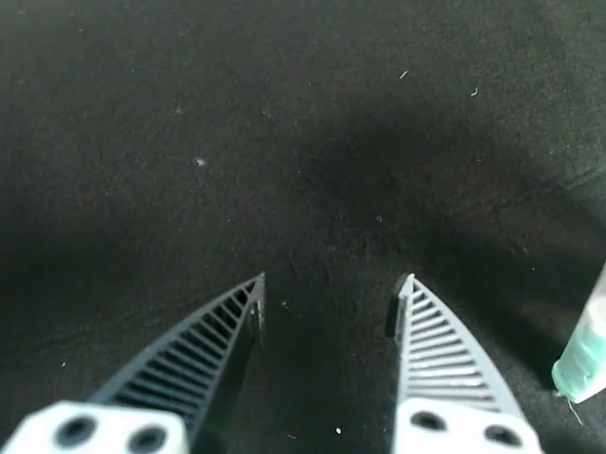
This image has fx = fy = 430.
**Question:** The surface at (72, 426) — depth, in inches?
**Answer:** Somewhere near 3.0 inches.

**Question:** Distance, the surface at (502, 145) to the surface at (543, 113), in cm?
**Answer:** Straight line: 4.1 centimetres.

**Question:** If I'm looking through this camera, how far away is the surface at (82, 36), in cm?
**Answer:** It's about 33.2 centimetres away.

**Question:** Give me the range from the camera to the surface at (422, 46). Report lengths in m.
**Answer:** It's about 0.325 metres away.

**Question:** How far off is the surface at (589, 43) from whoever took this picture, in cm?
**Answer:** The depth is 32.5 centimetres.

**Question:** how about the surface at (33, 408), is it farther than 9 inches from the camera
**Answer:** yes

